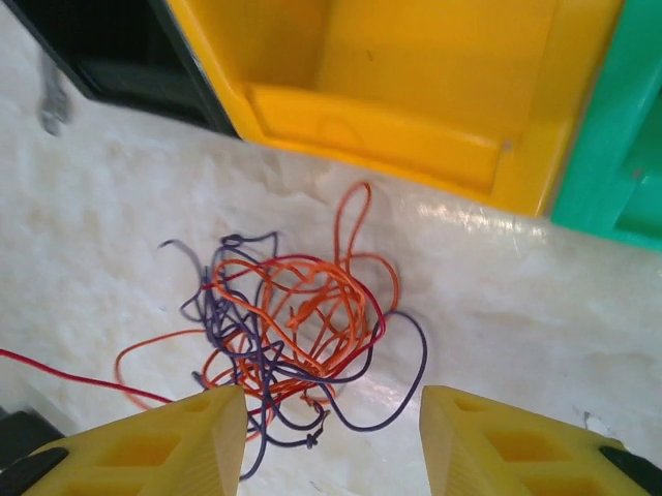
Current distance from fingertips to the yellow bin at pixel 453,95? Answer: ~4.8 in
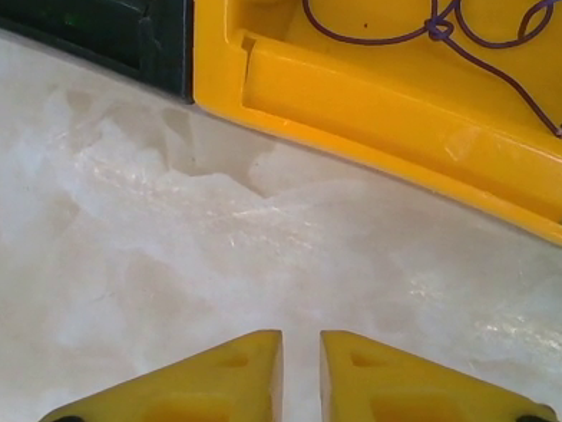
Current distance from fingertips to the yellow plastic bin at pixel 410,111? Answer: ~2.7 in
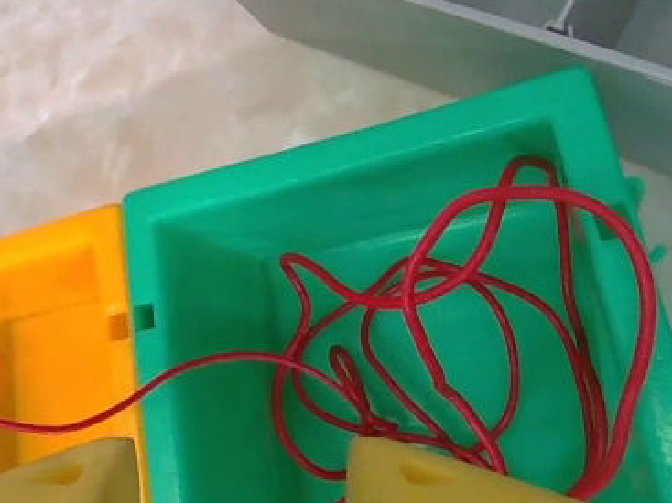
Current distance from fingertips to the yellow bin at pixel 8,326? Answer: ~9.0 in
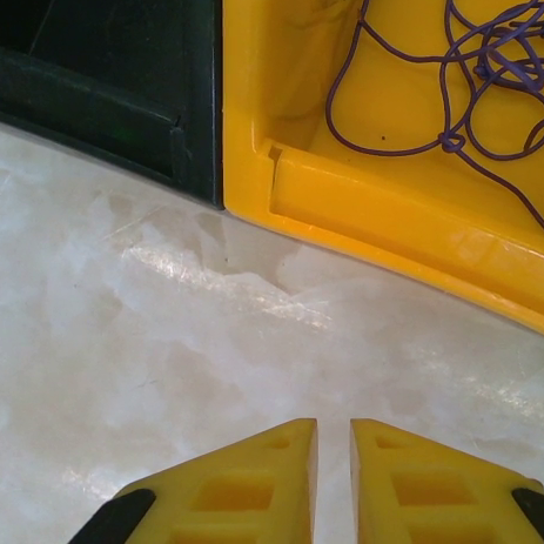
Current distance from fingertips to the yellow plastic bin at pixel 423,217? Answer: ~2.4 in
